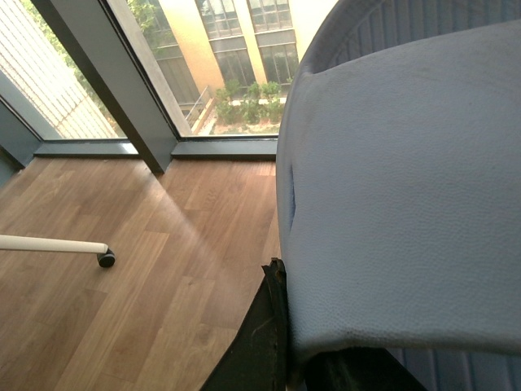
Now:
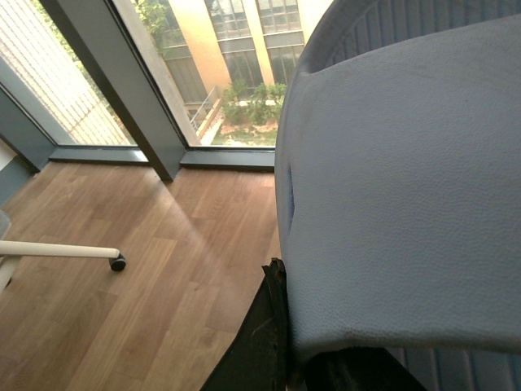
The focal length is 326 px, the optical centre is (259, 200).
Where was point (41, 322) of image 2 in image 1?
[26, 323]
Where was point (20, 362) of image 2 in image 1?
[2, 365]
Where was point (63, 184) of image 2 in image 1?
[49, 181]
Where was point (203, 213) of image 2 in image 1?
[197, 204]
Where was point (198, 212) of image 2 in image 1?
[191, 203]
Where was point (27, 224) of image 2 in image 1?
[10, 222]
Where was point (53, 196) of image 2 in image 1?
[38, 193]
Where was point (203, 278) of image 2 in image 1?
[195, 275]
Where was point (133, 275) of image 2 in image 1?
[123, 271]
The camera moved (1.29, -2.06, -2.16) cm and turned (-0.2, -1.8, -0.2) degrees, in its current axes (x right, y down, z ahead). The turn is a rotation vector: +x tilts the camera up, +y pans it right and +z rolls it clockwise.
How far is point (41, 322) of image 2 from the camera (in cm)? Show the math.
In image 1: (26, 323)
Lens distortion: small
Without the rotation = (26, 323) rotated by (0.2, 1.8, 0.2) degrees = (41, 318)
Shift in y = 318 - 322 = -4 px, too small to triangulate
Depth by eye: about 98.8 cm
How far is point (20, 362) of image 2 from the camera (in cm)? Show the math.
In image 1: (2, 365)
Lens distortion: small
Without the rotation = (2, 365) rotated by (0.2, 1.8, 0.2) degrees = (18, 359)
Shift in y = 359 - 362 = -3 px, too small to triangulate
Depth by eye: about 92.1 cm
